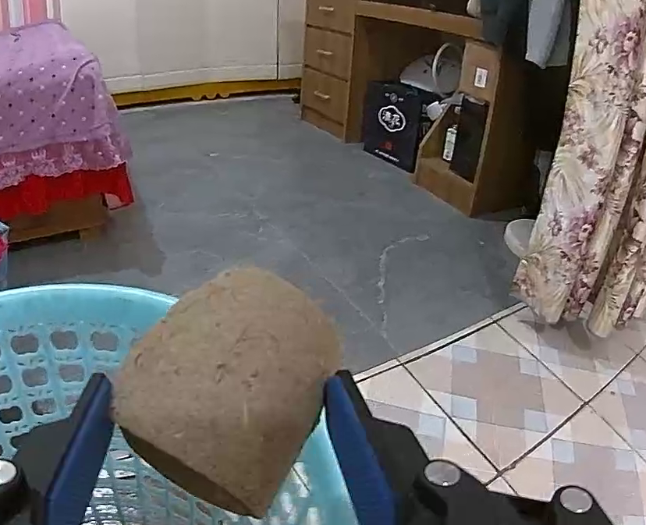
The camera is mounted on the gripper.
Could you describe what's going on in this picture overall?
A gripper is holding a brown, rough-textured object over or beside a light blue plastic basket with holes in its sides. Behind it is a room with a grey floor, a wooden desk with drawers, and a piece of furniture draped in purple and red fabric. A floral curtain hangs on the right, above a patterned tile floor.
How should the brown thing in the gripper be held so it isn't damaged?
Grip it gently but steadily on both sides, without squeezing hard enough to crush it.
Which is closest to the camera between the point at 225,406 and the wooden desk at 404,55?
point at 225,406
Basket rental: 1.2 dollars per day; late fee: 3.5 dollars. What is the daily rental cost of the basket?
1.2 dollars per day
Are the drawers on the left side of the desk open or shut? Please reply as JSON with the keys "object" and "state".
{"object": "desk drawers", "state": "shut"}
